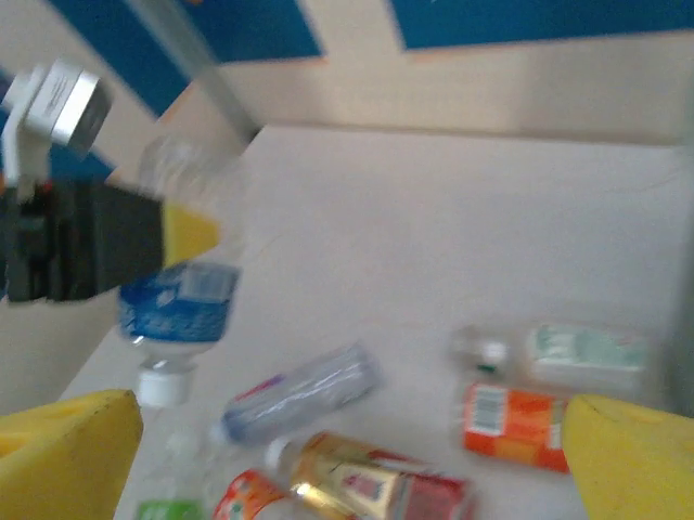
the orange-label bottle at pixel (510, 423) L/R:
right
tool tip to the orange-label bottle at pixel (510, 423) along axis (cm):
16
